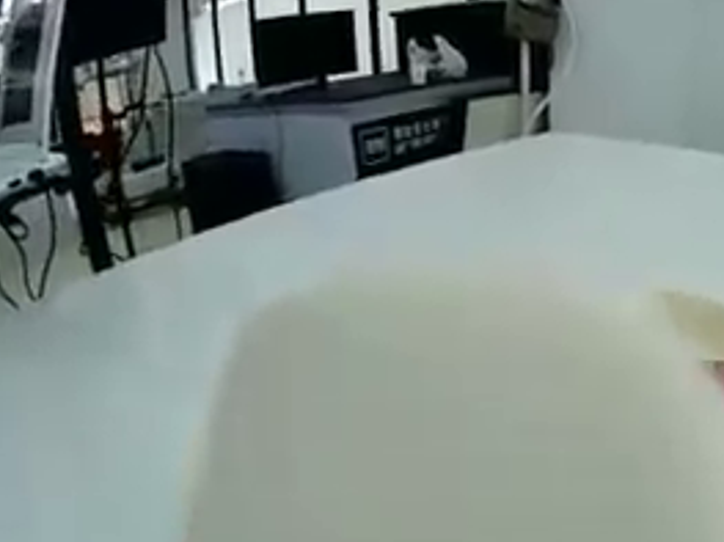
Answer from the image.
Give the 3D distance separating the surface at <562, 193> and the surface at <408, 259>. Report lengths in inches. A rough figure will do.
10
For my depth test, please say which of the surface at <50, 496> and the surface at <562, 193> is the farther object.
surface at <562, 193>
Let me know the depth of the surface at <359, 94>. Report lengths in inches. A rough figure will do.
88
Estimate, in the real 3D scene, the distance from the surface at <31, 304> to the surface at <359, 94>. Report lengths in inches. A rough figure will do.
73
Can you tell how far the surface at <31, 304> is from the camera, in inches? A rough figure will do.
22
